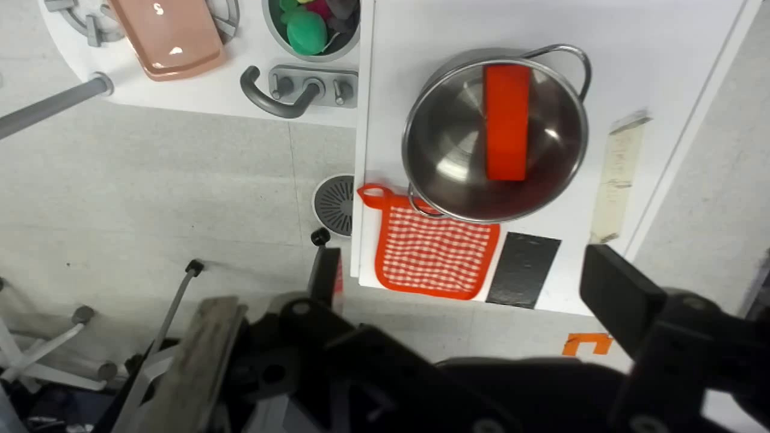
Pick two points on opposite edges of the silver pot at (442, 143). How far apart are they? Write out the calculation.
Real size: about 11.9 cm
Edge pixels: (403, 133), (587, 133)
Size in the image = 587 - 403 = 184 px
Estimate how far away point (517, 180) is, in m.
0.339
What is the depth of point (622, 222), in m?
0.371
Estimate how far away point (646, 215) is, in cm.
36.4
